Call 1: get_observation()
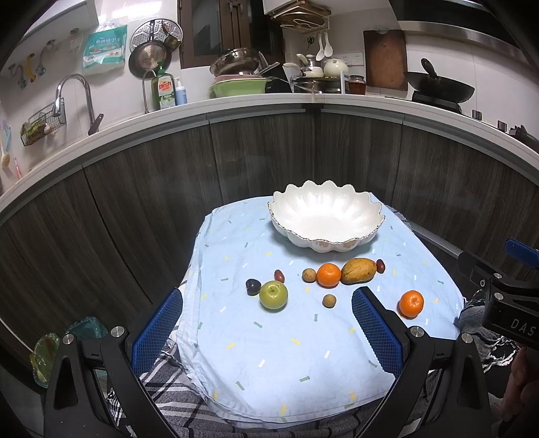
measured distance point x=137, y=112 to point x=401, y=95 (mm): 1379
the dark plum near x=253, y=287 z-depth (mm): 361
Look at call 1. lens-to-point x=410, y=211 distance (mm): 579
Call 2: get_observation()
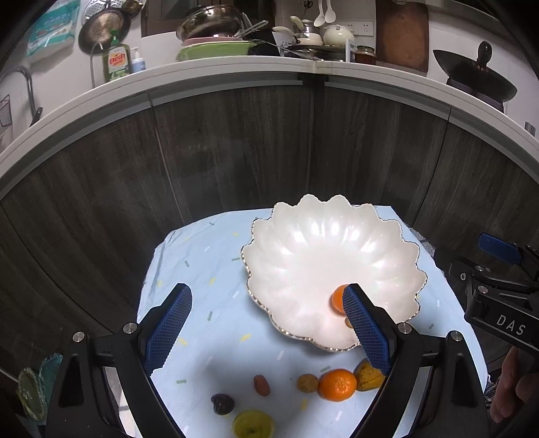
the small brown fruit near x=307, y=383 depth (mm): 195
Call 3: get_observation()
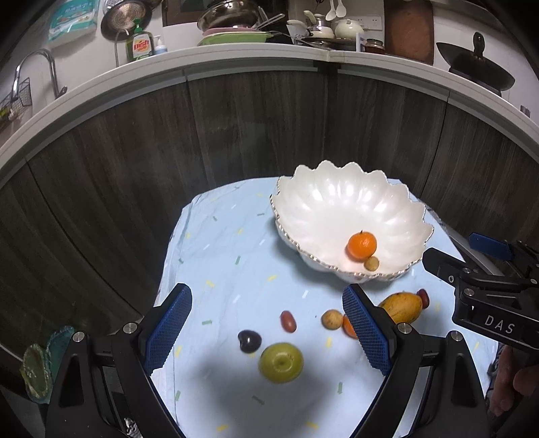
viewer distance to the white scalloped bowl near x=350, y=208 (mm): 405
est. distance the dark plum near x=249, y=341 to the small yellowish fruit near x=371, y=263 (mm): 206
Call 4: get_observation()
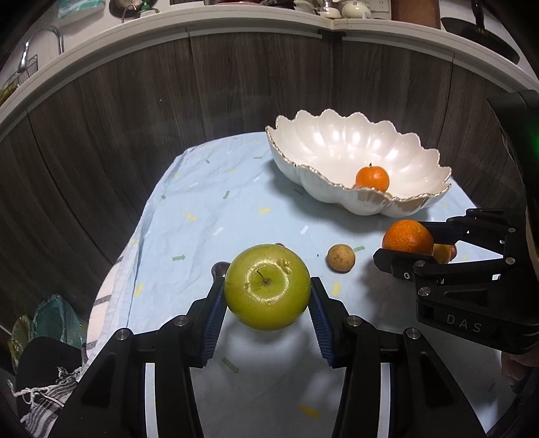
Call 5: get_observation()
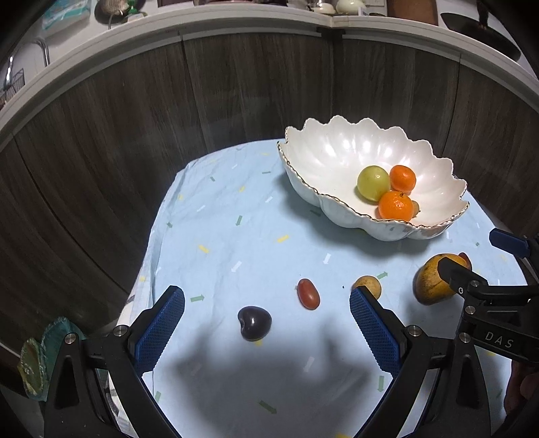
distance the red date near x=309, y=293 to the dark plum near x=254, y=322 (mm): 55
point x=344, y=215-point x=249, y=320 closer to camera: point x=249, y=320
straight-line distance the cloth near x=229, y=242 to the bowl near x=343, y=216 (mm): 131
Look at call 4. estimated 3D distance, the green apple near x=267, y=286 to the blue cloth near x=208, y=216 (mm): 177
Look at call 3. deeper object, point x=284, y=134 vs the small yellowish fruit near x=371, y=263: point x=284, y=134
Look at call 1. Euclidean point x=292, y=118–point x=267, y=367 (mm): 782
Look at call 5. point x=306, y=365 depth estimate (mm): 143
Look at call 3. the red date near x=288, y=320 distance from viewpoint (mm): 241
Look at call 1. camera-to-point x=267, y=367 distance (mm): 249
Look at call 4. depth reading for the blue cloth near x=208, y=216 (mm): 251
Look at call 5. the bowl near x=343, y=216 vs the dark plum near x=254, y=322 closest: dark plum
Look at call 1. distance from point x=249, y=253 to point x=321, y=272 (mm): 174
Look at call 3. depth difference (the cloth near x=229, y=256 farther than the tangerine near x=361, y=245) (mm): 47
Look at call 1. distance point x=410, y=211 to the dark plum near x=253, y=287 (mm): 575
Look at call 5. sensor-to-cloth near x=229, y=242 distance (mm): 239
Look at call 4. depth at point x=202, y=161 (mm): 355
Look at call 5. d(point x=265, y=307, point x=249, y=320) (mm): 30
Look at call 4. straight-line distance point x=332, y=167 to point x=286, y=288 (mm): 277
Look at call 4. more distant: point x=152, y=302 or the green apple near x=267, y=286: point x=152, y=302
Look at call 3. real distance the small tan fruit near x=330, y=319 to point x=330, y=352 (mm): 44
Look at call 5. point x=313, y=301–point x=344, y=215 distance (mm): 84
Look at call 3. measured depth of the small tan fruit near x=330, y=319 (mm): 232
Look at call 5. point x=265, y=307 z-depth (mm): 183
